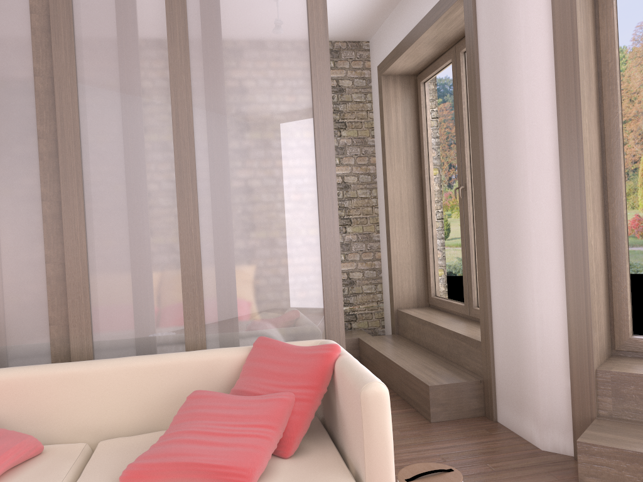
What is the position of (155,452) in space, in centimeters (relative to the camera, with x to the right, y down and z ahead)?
(-58, 74, 194)

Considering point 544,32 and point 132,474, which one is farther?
point 544,32

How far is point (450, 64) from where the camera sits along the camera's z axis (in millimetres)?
4706

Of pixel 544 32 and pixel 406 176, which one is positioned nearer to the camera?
pixel 544 32

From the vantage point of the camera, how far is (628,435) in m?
2.58

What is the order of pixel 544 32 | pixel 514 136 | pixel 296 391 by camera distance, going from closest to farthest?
pixel 296 391
pixel 544 32
pixel 514 136

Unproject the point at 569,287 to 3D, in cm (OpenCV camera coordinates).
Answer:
(129, 24, 291)

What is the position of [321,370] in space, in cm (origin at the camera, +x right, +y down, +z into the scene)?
(0, 52, 221)

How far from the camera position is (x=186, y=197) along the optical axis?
271 cm

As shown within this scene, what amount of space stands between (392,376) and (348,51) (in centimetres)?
336

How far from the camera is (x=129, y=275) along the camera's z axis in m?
2.72

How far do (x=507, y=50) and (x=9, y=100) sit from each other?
2640 mm

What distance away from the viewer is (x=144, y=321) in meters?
2.74

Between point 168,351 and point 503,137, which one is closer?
point 168,351

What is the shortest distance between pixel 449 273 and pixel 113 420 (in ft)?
10.8

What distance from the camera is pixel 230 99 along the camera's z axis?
2.77 meters

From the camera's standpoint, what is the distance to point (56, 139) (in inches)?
106

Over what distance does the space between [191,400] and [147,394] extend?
31 centimetres

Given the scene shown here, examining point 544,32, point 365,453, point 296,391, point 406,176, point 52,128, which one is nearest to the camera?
point 365,453

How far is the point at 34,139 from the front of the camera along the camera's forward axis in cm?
268

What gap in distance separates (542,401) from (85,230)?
2547mm

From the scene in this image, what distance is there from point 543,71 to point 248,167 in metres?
1.65

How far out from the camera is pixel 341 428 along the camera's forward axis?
2.18 meters
